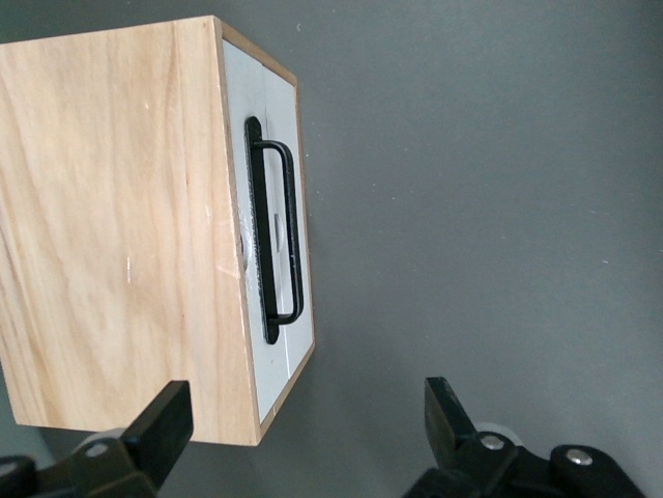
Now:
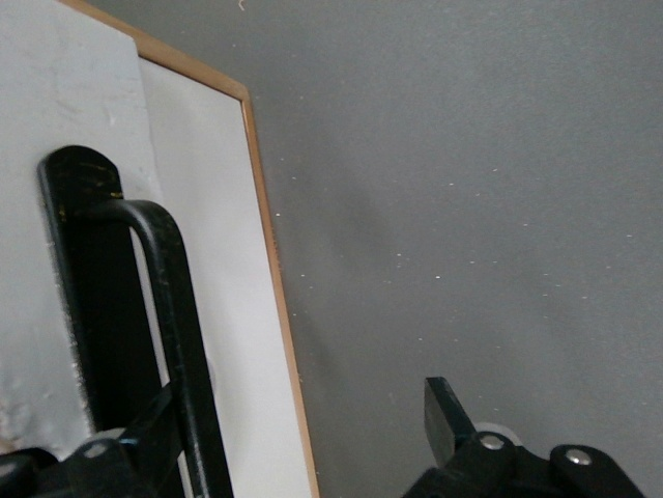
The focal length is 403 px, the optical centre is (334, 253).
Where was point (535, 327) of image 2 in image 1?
[440, 228]
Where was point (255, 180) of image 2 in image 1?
[297, 133]
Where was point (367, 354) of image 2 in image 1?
[351, 240]
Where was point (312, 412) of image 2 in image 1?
[314, 273]
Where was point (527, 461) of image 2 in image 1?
on the gripper
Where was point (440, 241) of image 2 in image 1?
[398, 179]
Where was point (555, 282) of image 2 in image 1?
[452, 206]
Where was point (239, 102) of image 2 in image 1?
[293, 87]
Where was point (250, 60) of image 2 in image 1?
[300, 61]
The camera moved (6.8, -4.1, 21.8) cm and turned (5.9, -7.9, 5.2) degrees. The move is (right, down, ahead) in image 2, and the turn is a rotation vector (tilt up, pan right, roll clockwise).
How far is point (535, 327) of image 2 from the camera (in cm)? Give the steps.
In image 1: (440, 228)
Lens distortion: small
Without the rotation = (440, 228) rotated by (-5.9, 7.9, -5.2) degrees = (501, 257)
Shift in y = 257 - 327 = -70 px
Pixels from centre = 257 - 253 = 4 px
Depth = (focal length * move down - pixels from centre * move ahead) / shift = (403 * (-4.1) - 4 * 21.8) / (-70) = (-1652.3 - 87.2) / (-70) = -1739.5 / (-70) = 24.9 cm
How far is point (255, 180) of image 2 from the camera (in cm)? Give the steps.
In image 1: (297, 133)
Lens distortion: small
Without the rotation = (297, 133) rotated by (-5.9, 7.9, -5.2) degrees = (344, 179)
Shift in x = 344 - 255 = 89 px
Pixels from centre = 344 - 334 = 10 px
Depth = (focal length * move right - pixels from centre * move ahead) / shift = (403 * 6.8 - 10 * 21.8) / 89 = (2740.4 - 218) / 89 = 2522.4 / 89 = 28.3 cm
